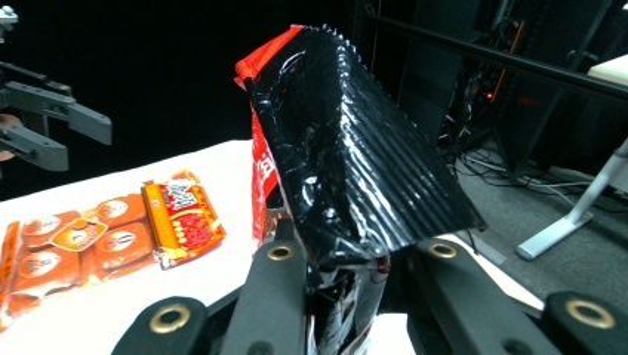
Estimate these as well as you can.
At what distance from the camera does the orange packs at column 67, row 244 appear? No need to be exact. about 40cm
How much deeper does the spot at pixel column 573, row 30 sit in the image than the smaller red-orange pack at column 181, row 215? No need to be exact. about 77cm
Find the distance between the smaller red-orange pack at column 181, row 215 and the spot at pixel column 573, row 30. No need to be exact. about 155cm
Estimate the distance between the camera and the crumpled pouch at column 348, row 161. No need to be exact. about 7cm
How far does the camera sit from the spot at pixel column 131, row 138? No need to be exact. about 115cm
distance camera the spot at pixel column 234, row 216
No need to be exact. about 48cm
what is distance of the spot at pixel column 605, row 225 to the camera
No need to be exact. about 149cm
